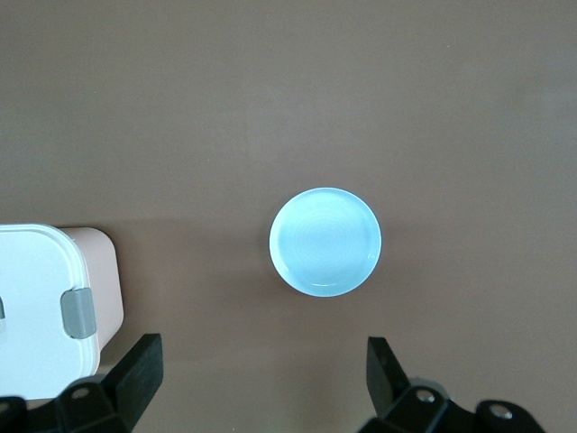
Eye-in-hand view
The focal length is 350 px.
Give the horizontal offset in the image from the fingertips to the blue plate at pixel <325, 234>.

7.4 cm to the right.

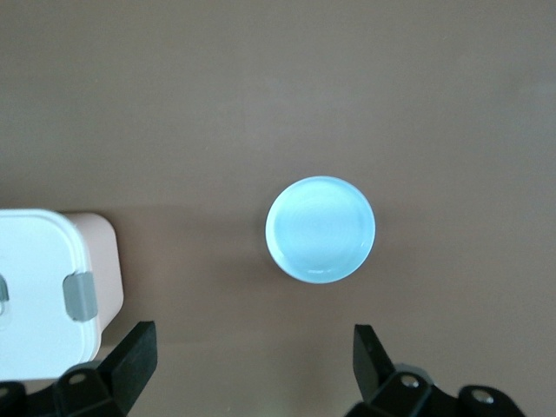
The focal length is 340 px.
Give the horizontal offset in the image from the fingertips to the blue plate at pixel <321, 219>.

8.6 cm to the right.

